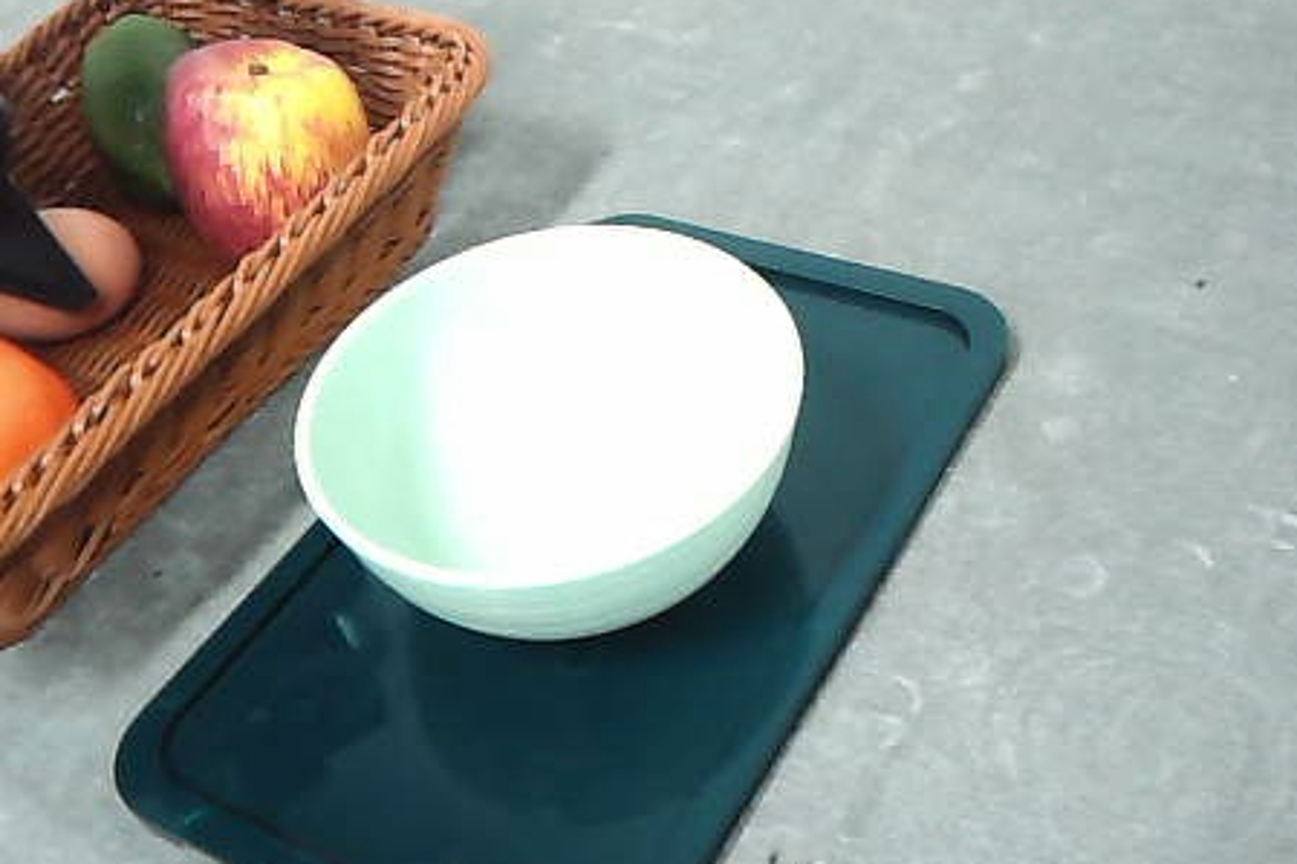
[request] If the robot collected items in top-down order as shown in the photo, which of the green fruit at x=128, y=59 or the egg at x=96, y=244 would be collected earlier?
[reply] The green fruit.
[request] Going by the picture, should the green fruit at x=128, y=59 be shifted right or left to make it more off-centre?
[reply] Left.
